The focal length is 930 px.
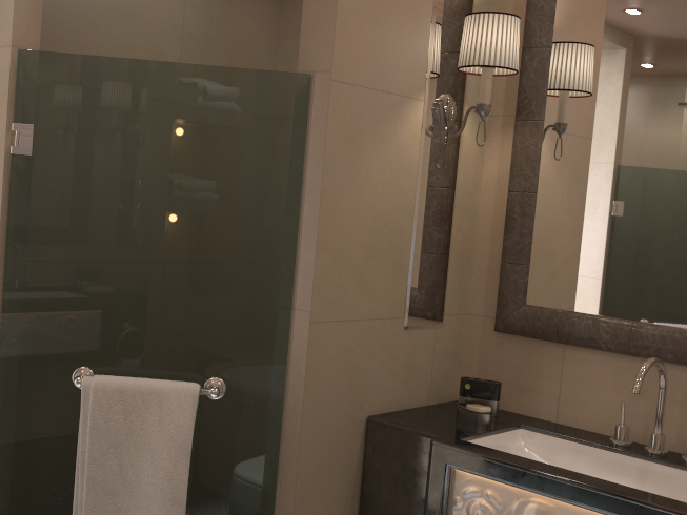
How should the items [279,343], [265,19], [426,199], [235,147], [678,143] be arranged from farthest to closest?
[235,147]
[279,343]
[265,19]
[426,199]
[678,143]

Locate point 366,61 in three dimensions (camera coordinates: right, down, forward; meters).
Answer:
(0.06, -0.53, 2.54)

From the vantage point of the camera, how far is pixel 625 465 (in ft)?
8.47

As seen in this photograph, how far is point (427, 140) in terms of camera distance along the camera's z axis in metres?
2.78

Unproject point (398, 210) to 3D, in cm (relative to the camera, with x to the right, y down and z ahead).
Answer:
(16, -14, 271)

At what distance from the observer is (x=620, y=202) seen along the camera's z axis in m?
2.72

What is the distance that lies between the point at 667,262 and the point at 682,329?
0.19m

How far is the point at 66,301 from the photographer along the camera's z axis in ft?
18.2

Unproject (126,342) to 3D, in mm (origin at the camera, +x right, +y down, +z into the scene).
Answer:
(-1304, 510, 5537)

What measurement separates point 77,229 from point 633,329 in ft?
12.6

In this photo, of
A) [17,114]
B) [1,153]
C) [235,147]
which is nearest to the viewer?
[1,153]

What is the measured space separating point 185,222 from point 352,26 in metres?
3.42

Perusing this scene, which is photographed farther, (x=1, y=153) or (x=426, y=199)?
(x=426, y=199)

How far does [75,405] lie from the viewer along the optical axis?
5428 mm

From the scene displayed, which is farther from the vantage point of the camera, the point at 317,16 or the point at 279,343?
the point at 279,343

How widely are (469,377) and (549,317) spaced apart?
302mm

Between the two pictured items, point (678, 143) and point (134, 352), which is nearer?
point (678, 143)

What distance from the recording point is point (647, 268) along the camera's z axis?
267 centimetres

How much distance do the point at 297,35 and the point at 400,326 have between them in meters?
1.69

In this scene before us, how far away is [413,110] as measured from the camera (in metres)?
2.72

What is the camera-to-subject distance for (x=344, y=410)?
2619 mm

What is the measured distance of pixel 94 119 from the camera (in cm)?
576

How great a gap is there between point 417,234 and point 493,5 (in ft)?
2.60
